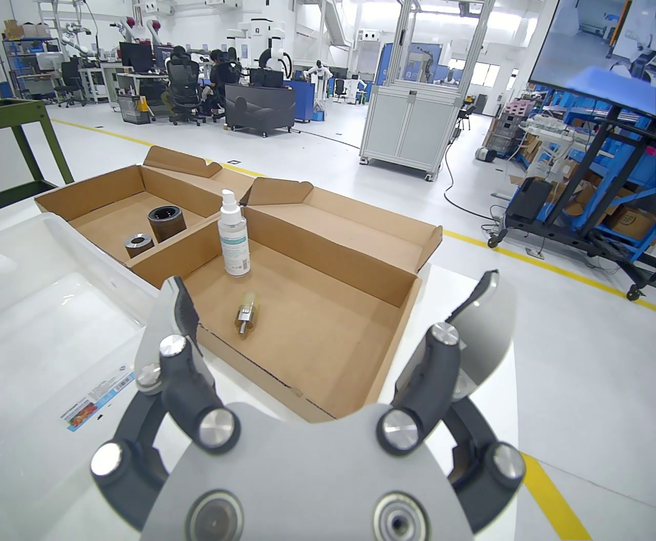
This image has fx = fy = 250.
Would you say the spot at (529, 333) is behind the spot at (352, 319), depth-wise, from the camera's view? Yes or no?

yes

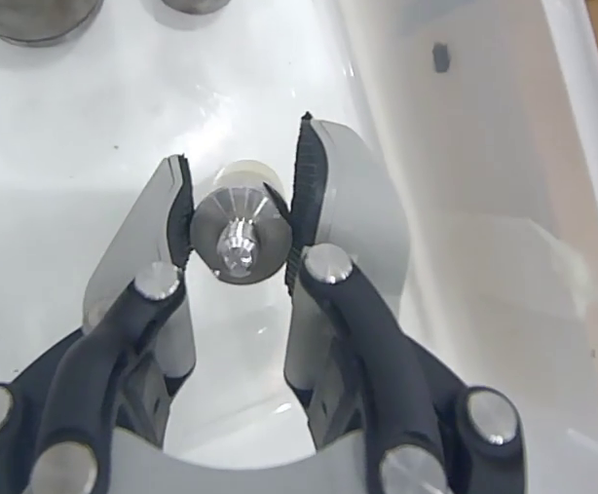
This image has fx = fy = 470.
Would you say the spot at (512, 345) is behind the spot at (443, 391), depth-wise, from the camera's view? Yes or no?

yes

